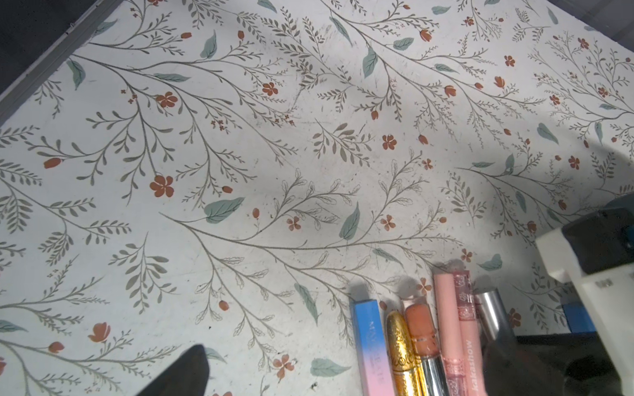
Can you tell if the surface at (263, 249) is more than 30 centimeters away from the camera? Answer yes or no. no
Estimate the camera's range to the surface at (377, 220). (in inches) about 10.1 inches
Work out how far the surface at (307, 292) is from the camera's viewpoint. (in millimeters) about 231 millimeters
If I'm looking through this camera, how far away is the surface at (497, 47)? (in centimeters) about 33.9 centimeters
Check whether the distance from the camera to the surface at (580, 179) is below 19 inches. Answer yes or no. yes
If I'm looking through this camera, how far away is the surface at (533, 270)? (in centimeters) about 26.1 centimeters
